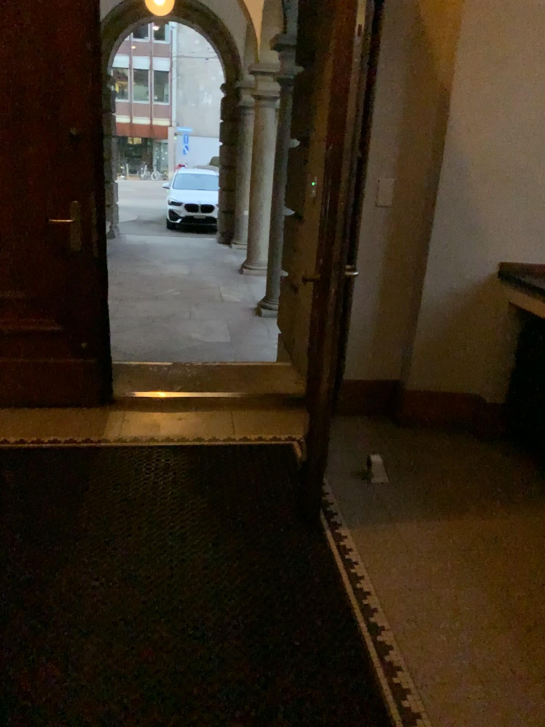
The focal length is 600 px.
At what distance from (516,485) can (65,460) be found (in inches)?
84.0

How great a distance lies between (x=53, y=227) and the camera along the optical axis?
306cm

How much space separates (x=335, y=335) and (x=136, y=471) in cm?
119

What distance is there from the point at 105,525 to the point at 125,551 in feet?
0.62

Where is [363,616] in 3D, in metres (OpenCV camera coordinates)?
(0.30, 0.85, 1.96)

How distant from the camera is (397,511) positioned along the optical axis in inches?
101

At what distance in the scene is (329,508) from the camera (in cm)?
251

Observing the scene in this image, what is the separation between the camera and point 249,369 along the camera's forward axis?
398 centimetres

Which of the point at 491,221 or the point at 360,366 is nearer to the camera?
the point at 491,221

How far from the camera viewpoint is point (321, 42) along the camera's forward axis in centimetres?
339

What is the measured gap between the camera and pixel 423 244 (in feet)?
10.7

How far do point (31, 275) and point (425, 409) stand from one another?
2.26m

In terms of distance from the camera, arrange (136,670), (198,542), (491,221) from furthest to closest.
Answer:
1. (491,221)
2. (198,542)
3. (136,670)

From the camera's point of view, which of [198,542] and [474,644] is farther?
[198,542]

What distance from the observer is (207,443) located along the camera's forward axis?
3090 mm

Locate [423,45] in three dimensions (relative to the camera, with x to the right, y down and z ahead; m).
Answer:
(0.74, -1.52, 2.95)

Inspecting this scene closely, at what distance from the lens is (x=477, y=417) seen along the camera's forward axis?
333cm

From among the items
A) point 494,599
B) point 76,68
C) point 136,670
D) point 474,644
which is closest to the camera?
point 136,670

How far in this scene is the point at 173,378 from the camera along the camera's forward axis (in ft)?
12.4

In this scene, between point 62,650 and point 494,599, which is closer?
point 62,650

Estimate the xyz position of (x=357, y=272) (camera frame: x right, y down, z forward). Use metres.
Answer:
(0.47, -0.45, 3.29)

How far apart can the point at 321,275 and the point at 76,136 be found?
154cm

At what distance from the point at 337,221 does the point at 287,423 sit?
4.50ft
